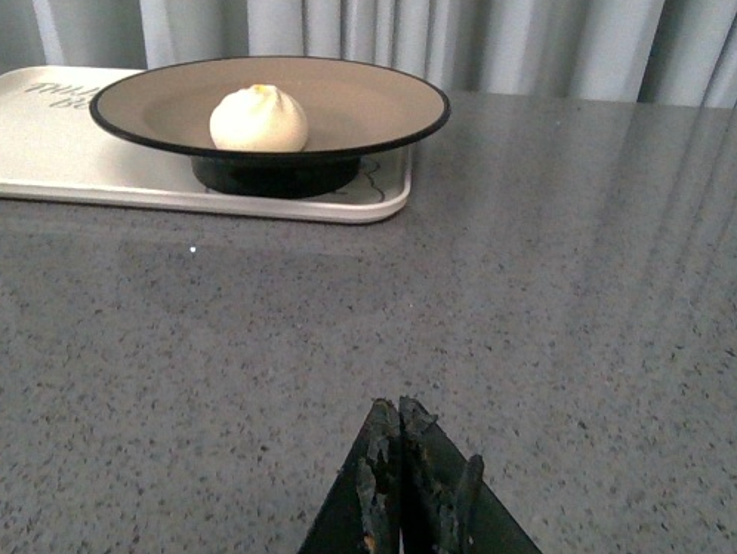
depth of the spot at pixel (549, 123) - 54 cm
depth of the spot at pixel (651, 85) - 62 cm
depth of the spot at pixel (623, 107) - 59 cm
